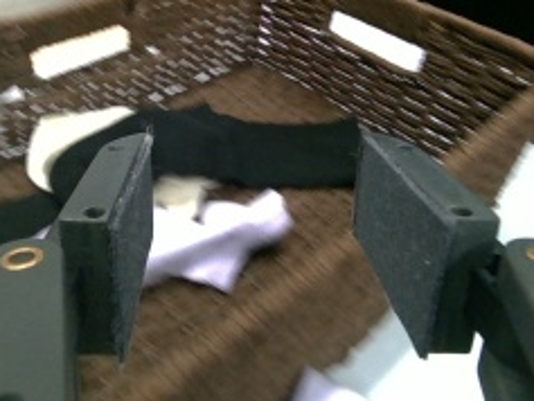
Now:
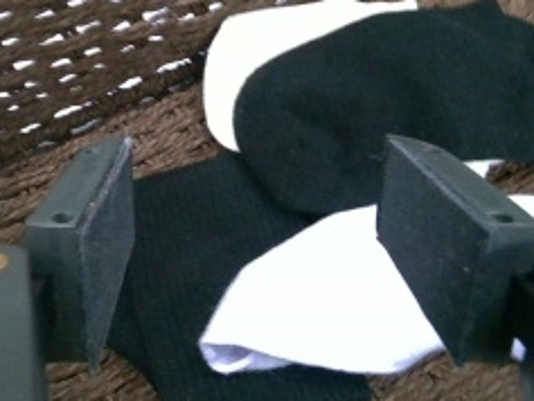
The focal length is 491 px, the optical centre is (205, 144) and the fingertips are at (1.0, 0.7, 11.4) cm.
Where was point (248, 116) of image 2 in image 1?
[59, 171]
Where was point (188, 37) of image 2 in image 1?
[17, 125]
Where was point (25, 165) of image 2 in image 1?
out of view
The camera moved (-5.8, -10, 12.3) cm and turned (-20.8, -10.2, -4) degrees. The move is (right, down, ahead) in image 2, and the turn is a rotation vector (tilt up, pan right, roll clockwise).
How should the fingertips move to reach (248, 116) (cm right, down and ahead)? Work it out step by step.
In image 1: (59, 171)
Lens distortion: small
Corrected for the turn = (59, 171) rotated by (20.8, 10.2, 4) degrees = (151, -18)
Parallax in y = -18 - 116 = -134 px
Pixels from centre = -18 - 144 = -162 px
Depth = (focal length * move down - pixels from centre * move ahead) / parallax = (491 * (-10) - (-162) * 12.3) / (-134) = (-4910 - (-1992.6)) / (-134) = -2917.4 / (-134) = 21.8 cm
Right of the camera = (x - centre x) * depth / focal length = (248 - 205) * 21.8 / 491 = 1.9 cm
Down from the camera = (y - centre y) * depth / focal length = (116 - 144) * 21.8 / 491 = -1.2 cm
From the fingertips = (right, down, depth) - fingertips = (1.9, -1.2, 21.8) - (1.0, 0.7, 11.4) = (0.9, -1.9, 10.4) cm
Between the fingers? no
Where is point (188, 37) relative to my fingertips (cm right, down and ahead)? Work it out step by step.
In image 1: (17, 125)
Lens distortion: small
Corrected for the turn = (17, 125) rotated by (20.8, 10.2, 4) degrees = (109, -70)
Parallax in y = -70 - 37 = -107 px
Pixels from centre = -70 - 144 = -214 px
Depth = (focal length * move down - pixels from centre * move ahead) / parallax = (491 * (-10) - (-214) * 12.3) / (-107) = (-4910 - (-2632.2)) / (-107) = -2277.8 / (-107) = 21.3 cm
Right of the camera = (x - centre x) * depth / focal length = (188 - 205) * 21.3 / 491 = -0.7 cm
Down from the camera = (y - centre y) * depth / focal length = (37 - 144) * 21.3 / 491 = -4.6 cm
From the fingertips = (right, down, depth) - fingertips = (-0.7, -4.6, 21.3) - (1.0, 0.7, 11.4) = (-1.7, -5.3, 9.9) cm
Between the fingers? no
